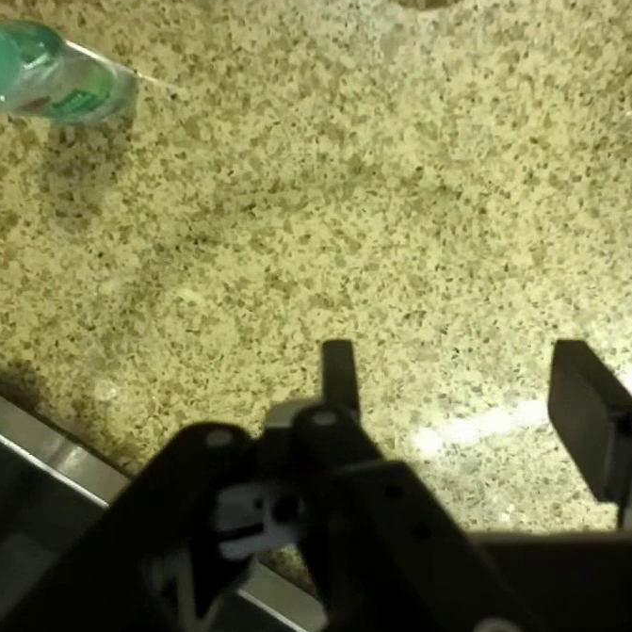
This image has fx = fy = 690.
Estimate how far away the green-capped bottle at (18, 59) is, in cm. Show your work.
Actual span: about 2.9 cm
Edges: (8, 111), (26, 21)
Apparent span = sqrt((26 - 8)^2 + (111 - 21)^2) = 92 px
Distance = focal length * actual span / apparent span = 690 * 2.9 / 92 = 21.8 cm
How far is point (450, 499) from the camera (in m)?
0.331
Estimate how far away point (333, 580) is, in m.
0.107
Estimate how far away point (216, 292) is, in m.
0.319
